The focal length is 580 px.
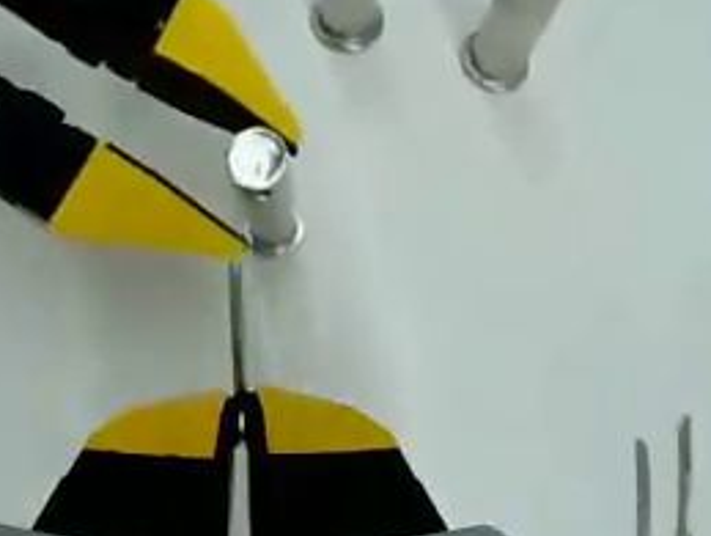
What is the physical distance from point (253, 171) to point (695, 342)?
0.554 ft

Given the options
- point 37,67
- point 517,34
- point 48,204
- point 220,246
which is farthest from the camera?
point 37,67

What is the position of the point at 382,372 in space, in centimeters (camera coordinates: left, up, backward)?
(-0.9, -3.2, -17.6)

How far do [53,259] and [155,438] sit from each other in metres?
0.11

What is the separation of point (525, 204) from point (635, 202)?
4.5cm

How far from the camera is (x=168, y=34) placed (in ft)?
0.39

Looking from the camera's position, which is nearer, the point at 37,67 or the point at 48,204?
the point at 48,204

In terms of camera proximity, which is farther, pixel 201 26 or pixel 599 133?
pixel 599 133

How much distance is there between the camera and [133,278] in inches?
6.89

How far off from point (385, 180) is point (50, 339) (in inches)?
4.74

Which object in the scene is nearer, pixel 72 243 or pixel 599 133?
pixel 72 243

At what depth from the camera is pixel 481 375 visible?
17.8cm

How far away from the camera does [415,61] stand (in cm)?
19.6

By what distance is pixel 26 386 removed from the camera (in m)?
0.17

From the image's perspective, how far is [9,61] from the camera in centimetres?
18.5

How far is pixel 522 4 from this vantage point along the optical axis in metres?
0.15

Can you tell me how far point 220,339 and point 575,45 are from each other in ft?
0.55

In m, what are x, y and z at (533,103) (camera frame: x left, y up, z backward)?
(-0.066, 0.055, -0.197)

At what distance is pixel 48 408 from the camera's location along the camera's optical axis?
0.17m

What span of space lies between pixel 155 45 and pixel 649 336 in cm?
17.9

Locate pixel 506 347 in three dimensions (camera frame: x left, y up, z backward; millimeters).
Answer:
(-48, -26, -180)

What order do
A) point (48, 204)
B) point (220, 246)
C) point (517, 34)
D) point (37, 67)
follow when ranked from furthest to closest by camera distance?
point (37, 67) > point (517, 34) > point (220, 246) > point (48, 204)

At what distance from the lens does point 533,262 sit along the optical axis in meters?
0.19
